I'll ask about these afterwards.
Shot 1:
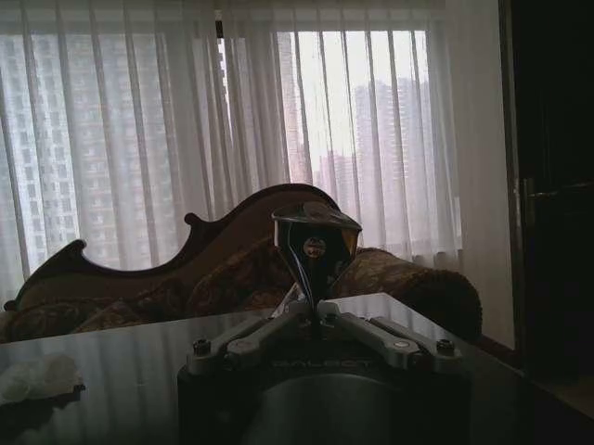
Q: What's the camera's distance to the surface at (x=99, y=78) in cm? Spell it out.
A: Two hundred twenty-seven centimetres.
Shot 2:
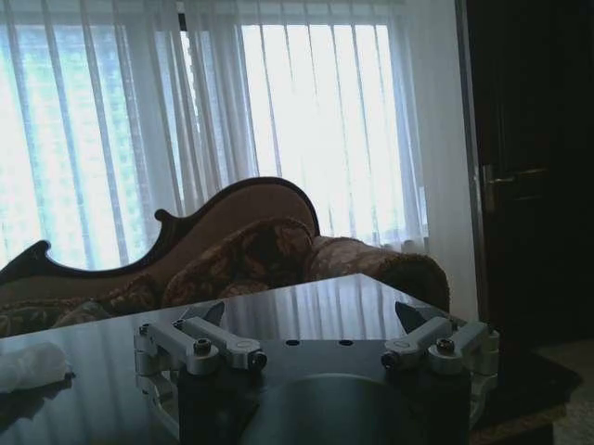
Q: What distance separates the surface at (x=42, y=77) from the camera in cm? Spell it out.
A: Two hundred fifteen centimetres.
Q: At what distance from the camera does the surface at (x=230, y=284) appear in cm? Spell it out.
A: One hundred fifty-nine centimetres.
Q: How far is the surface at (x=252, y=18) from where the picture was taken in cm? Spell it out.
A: Two hundred forty-eight centimetres.
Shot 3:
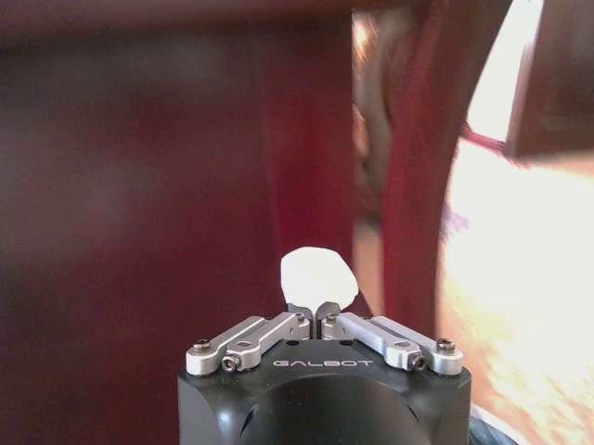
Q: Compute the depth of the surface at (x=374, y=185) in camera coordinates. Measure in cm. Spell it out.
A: One hundred twenty-five centimetres.
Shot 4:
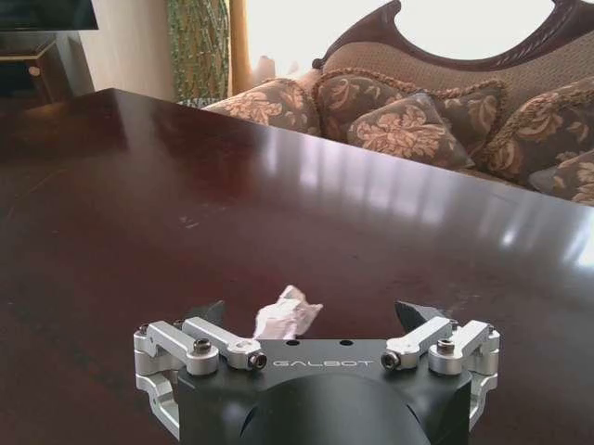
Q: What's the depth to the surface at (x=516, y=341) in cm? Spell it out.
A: Twenty-three centimetres.
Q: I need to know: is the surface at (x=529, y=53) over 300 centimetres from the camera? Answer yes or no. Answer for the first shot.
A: No.
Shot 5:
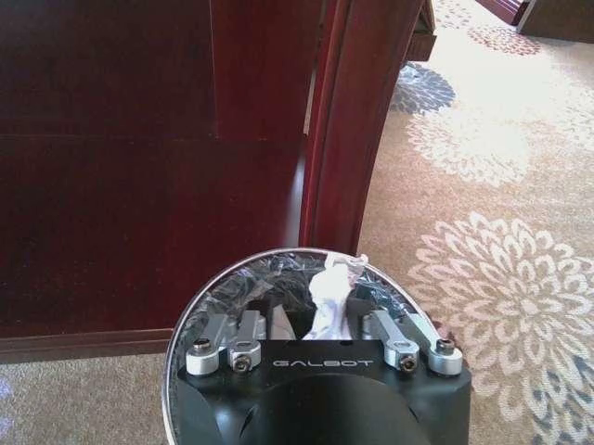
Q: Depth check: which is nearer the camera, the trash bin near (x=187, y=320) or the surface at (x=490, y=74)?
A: The trash bin near (x=187, y=320).
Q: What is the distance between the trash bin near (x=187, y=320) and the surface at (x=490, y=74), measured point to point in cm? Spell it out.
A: One hundred forty-seven centimetres.
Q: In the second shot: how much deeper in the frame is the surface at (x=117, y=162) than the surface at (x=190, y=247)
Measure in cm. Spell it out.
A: Forty-seven centimetres.
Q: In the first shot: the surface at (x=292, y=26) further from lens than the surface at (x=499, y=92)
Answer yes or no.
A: Yes.
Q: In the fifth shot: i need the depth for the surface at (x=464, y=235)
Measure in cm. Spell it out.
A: Seventy-eight centimetres.
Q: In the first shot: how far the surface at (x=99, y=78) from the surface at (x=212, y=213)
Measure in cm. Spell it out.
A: One hundred ten centimetres.
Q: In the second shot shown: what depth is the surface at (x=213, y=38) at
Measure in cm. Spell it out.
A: Two hundred forty-two centimetres.
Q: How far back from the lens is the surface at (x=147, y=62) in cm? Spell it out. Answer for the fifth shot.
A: Sixty-four centimetres.
